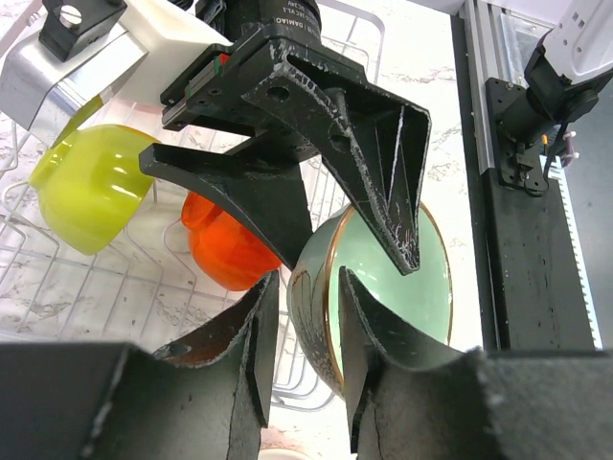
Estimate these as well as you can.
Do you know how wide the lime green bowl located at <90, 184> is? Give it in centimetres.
roughly 7.7 centimeters

